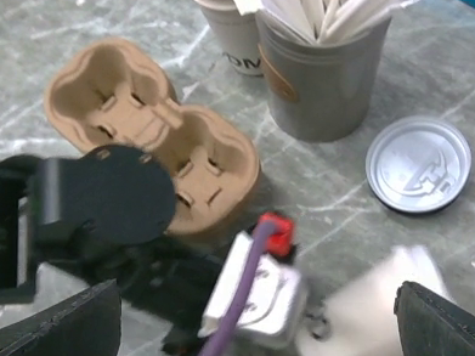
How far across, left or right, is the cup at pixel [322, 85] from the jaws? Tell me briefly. About 4.0 cm right, I think.
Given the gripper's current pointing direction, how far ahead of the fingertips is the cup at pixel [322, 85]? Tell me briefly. Around 25.6 cm forward.
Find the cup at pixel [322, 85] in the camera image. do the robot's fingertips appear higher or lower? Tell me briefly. The robot's fingertips are lower in the camera image.
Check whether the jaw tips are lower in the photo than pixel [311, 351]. No.
